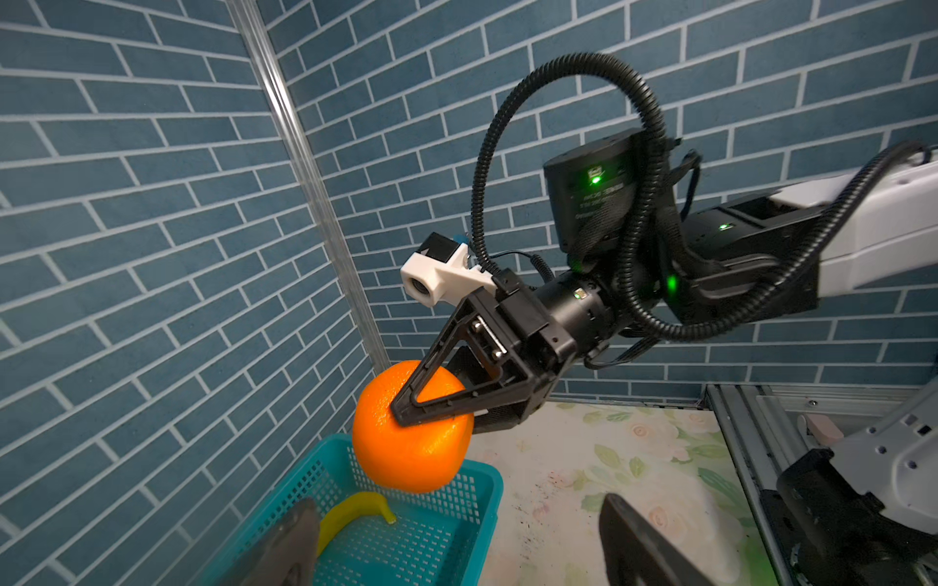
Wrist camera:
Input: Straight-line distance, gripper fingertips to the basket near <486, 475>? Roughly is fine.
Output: 39 centimetres
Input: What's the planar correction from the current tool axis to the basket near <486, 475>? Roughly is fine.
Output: 5 centimetres to the right; 30 centimetres down
